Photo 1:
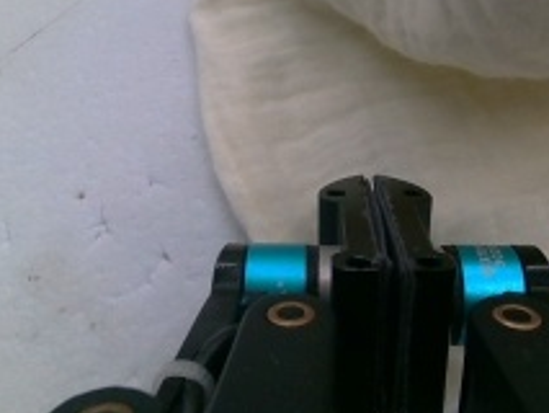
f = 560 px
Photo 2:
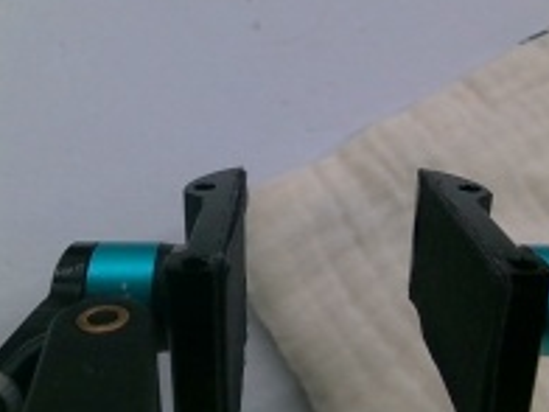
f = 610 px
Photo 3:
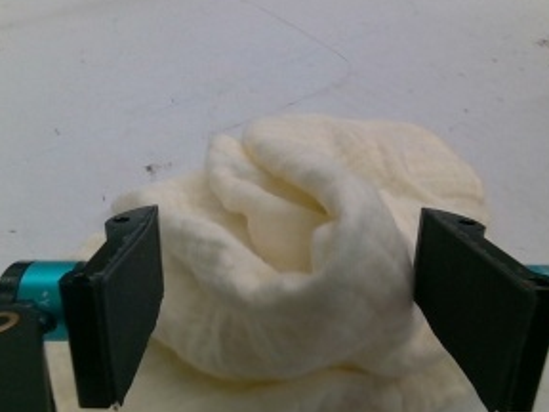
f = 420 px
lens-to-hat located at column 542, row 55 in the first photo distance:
91 mm
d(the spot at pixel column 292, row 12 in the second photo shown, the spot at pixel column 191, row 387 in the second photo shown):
137 mm
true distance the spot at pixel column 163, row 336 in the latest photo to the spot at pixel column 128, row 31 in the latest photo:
251 mm
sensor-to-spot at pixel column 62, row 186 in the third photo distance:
184 mm
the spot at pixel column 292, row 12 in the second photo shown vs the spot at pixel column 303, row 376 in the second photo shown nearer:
The spot at pixel column 303, row 376 in the second photo shown
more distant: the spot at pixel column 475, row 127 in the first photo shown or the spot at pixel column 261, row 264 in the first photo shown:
The spot at pixel column 475, row 127 in the first photo shown
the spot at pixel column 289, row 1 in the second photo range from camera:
188 mm
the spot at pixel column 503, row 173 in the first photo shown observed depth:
120 mm
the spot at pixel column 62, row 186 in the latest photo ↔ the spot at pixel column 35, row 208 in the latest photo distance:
16 mm
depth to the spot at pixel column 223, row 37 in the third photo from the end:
145 mm
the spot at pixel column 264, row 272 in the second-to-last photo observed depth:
136 mm
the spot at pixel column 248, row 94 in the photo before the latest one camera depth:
164 mm
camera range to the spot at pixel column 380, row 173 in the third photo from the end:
106 mm
